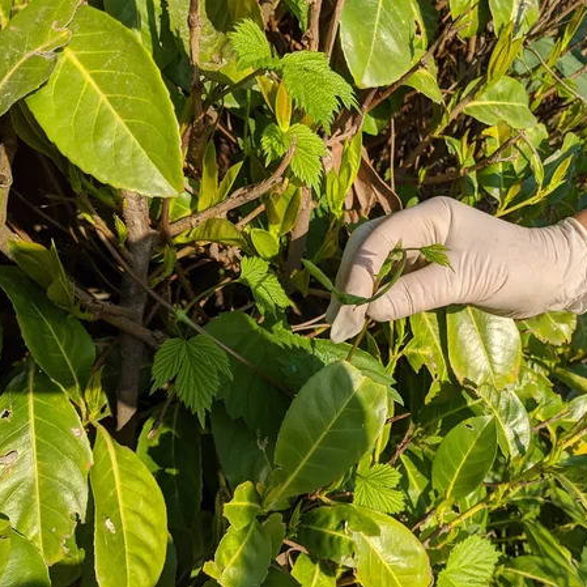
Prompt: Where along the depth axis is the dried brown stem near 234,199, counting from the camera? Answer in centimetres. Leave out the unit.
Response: 66

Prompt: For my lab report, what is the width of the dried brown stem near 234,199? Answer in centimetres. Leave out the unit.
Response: 1

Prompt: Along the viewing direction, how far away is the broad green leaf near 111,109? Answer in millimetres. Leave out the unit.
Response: 583

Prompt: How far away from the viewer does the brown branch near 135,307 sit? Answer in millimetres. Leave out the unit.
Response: 691

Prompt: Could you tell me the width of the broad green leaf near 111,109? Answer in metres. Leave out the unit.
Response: 0.07

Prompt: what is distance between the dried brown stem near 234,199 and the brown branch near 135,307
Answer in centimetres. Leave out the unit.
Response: 10

